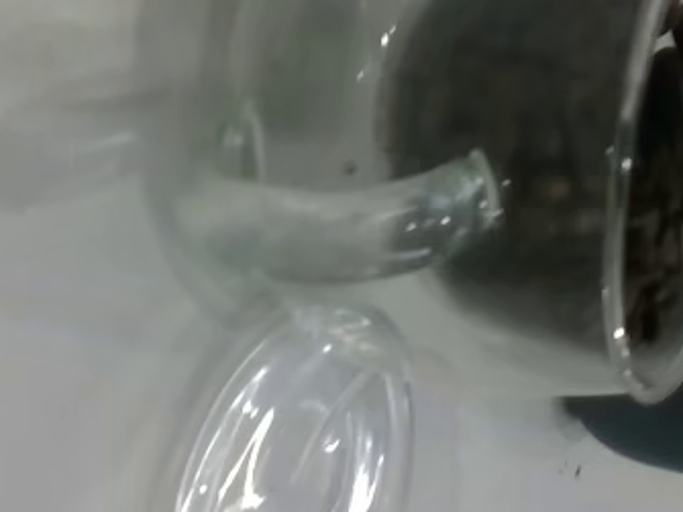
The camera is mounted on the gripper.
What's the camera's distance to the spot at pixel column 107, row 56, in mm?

The distance between the lens and the spot at pixel column 107, row 56 is 199 millimetres.

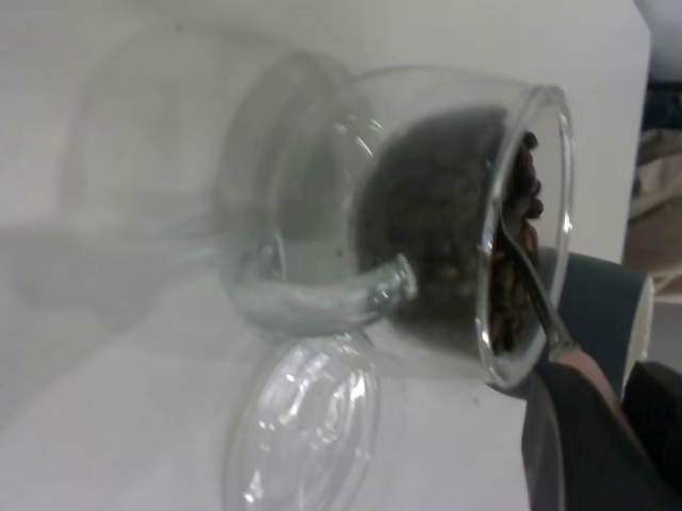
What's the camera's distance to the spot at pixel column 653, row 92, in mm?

The distance between the lens and the spot at pixel column 653, row 92 is 968 millimetres.

